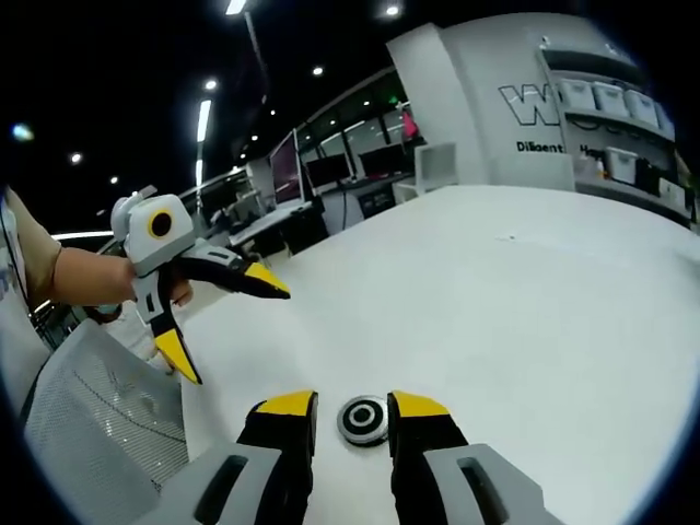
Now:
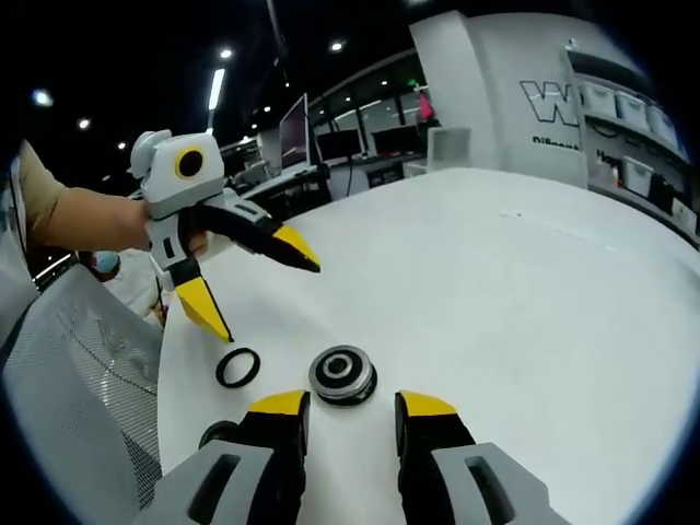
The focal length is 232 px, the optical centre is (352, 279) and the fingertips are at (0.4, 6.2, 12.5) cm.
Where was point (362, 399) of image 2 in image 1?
[382, 440]
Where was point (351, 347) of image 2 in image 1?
[370, 396]
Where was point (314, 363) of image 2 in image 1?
[341, 411]
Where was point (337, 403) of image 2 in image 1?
[361, 445]
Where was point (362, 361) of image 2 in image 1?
[381, 408]
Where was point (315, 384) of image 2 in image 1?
[341, 428]
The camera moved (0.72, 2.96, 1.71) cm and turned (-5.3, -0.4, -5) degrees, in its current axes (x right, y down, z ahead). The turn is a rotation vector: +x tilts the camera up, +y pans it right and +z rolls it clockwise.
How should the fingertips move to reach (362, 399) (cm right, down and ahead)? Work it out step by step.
In image 1: (382, 440)
Lens distortion: too large to triangulate
Depth ≈ 13.2 cm
Right of the camera ≈ 0.6 cm
Down from the camera ≈ 7.5 cm
From the fingertips = (right, down, depth) − fingertips = (0.6, 7.5, 13.2) − (0.4, 6.2, 12.5) = (0.2, 1.3, 0.7) cm
Between the fingers? maybe
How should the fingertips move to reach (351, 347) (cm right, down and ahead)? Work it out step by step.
In image 1: (370, 396)
Lens distortion: too large to triangulate
Depth ≈ 15.4 cm
Right of the camera = (x − centre x) × depth ÷ focal length = (351 − 352) × 15.4 ÷ 232 = -0.1 cm
Down from the camera = (y − centre y) × depth ÷ focal length = (347 − 279) × 15.4 ÷ 232 = 4.5 cm
From the fingertips = (right, down, depth) − fingertips = (-0.1, 4.5, 15.4) − (0.4, 6.2, 12.5) = (-0.5, -1.7, 2.9) cm
Between the fingers? no
